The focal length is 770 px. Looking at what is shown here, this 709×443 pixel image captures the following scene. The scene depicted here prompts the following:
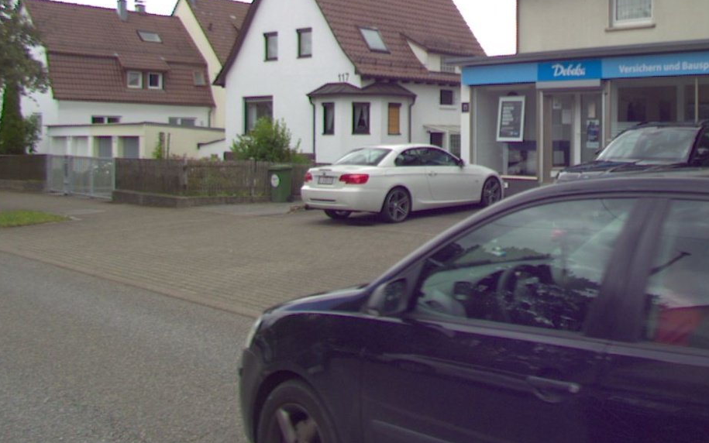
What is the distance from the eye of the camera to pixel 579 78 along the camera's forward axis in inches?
612

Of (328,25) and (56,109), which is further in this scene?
(56,109)

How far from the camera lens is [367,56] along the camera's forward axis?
29617mm

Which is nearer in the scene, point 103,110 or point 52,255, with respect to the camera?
point 52,255

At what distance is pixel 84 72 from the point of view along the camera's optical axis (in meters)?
48.3

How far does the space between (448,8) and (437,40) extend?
3503 mm

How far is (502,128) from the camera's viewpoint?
17502 millimetres

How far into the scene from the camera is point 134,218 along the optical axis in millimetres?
17538

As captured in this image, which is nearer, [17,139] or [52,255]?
[52,255]

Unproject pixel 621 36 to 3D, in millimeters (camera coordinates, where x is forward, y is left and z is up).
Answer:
(17431, -6346, 4265)

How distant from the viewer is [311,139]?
102 feet

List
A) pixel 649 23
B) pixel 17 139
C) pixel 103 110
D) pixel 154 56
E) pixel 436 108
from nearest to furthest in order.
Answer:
pixel 649 23 < pixel 436 108 < pixel 17 139 < pixel 103 110 < pixel 154 56

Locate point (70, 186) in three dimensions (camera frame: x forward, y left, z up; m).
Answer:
(24.69, 8.18, 1.11)

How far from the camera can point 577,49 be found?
1514cm

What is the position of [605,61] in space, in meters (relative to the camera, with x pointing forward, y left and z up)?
(14.99, -5.10, 3.15)

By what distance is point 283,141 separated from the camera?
20852 mm

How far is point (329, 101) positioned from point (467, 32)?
32.9 ft

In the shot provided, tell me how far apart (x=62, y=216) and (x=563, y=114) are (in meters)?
11.6

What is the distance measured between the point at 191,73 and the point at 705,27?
41.6 metres

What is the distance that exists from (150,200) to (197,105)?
3359cm

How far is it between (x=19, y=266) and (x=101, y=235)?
3.25 m

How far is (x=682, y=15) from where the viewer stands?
53.3 ft

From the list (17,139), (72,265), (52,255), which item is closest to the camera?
(72,265)
